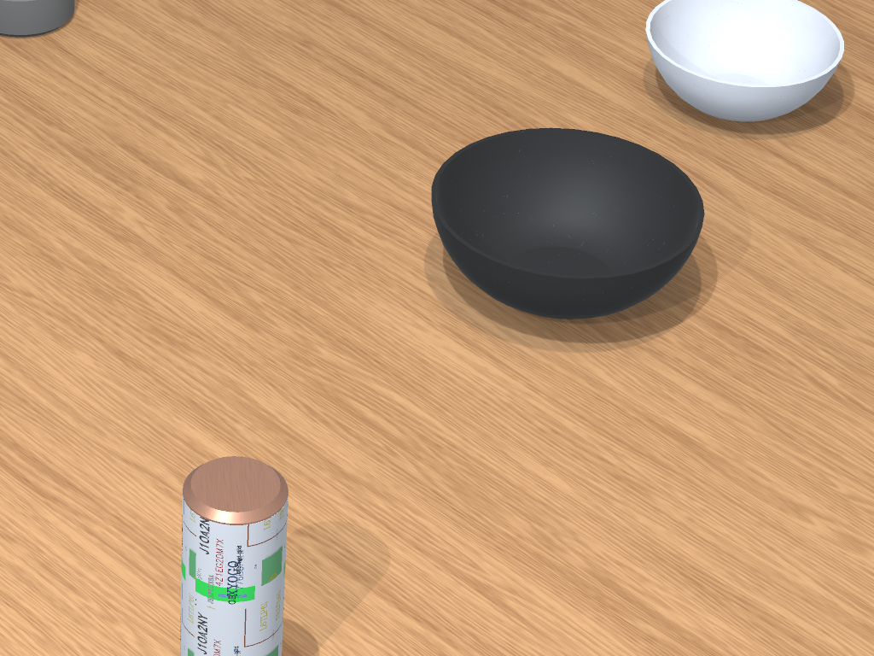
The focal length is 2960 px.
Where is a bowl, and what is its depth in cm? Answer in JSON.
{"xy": [566, 220], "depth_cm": 192.3}
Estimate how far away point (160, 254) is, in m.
1.88
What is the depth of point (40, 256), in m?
1.87
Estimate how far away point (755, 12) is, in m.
2.11
